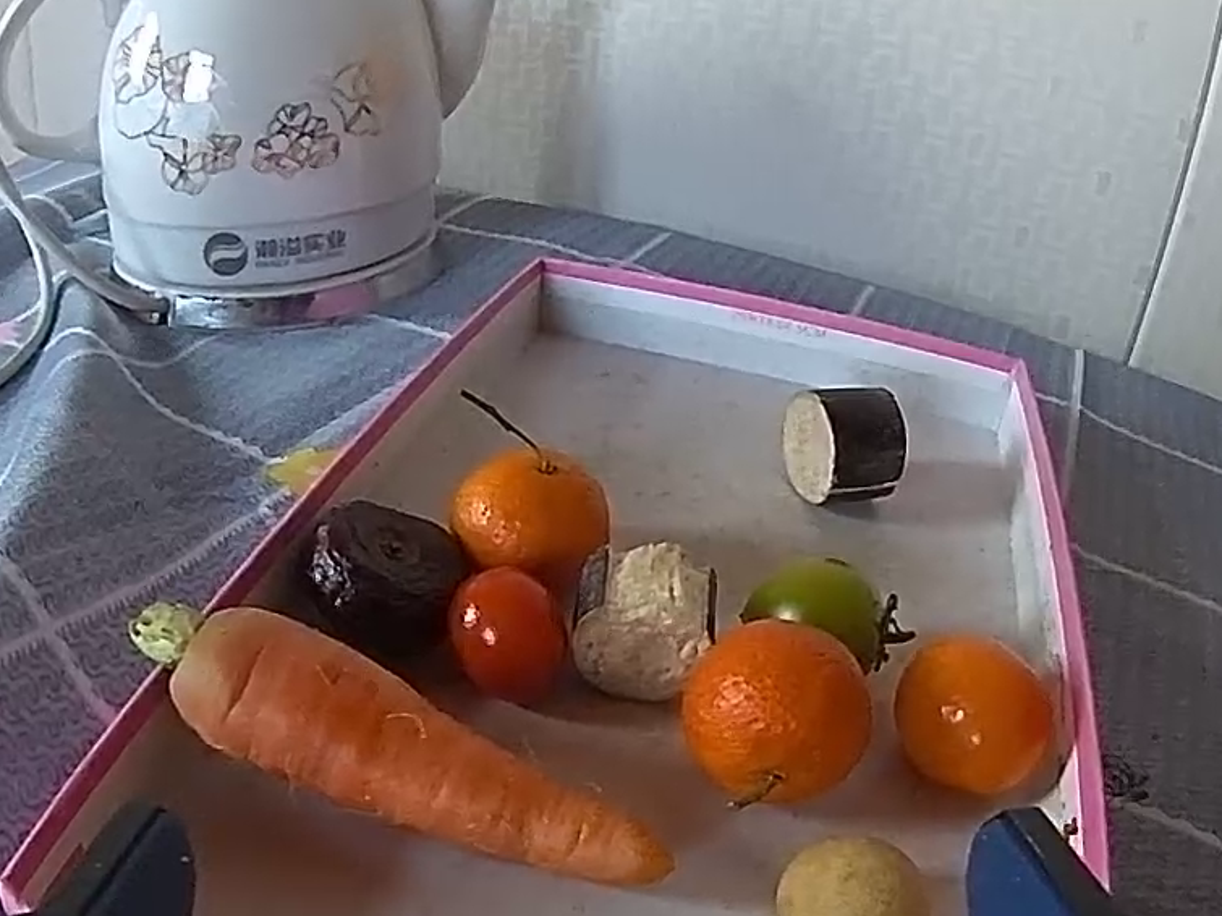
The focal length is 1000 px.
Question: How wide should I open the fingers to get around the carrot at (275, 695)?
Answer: about 0.023m

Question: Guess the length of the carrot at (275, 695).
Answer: about 0.097m

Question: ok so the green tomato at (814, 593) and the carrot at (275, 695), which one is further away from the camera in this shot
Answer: the green tomato

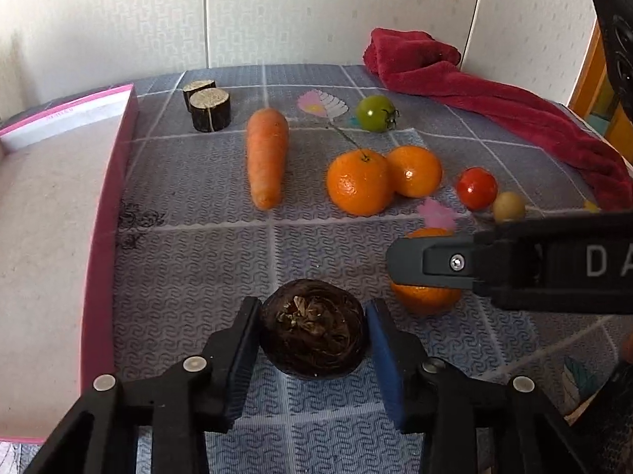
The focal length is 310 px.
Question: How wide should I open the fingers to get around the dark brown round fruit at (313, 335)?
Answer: about 0.037m

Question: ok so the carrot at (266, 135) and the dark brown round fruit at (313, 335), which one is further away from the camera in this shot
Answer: the carrot

